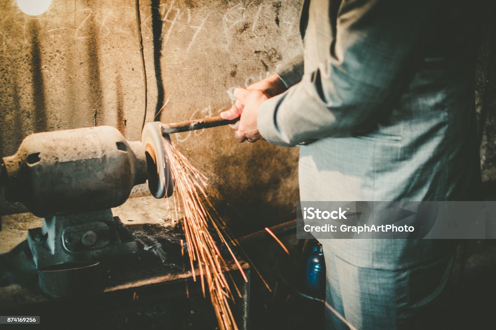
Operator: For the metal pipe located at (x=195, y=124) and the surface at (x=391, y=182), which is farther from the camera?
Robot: The metal pipe located at (x=195, y=124) sits farther back.
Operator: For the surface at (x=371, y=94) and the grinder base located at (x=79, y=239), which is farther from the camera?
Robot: The grinder base located at (x=79, y=239) sits farther back.
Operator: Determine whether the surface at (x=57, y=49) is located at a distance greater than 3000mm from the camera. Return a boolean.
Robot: false
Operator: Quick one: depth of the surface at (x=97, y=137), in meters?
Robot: It's about 0.944m away.
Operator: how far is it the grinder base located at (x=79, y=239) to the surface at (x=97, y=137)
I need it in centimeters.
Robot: Looks like 24.9cm.
